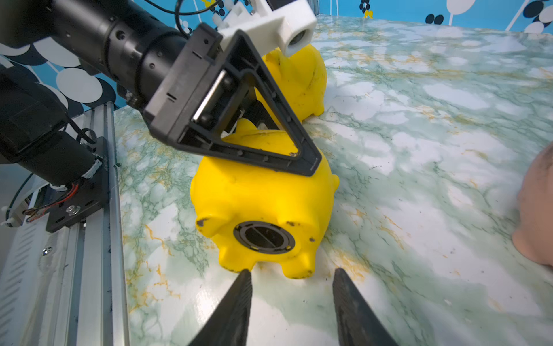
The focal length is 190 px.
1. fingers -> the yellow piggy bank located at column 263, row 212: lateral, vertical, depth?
Shift 0.015 m left, 0.014 m up and 0.031 m forward.
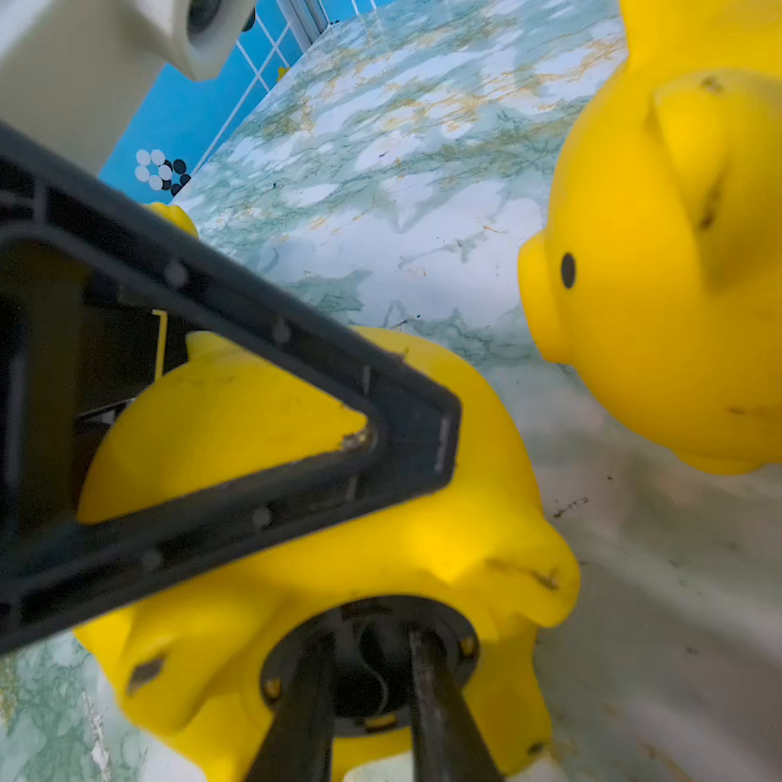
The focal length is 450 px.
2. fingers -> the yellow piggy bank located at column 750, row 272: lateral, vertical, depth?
Shift 0.065 m right, 0.071 m up and 0.014 m forward.
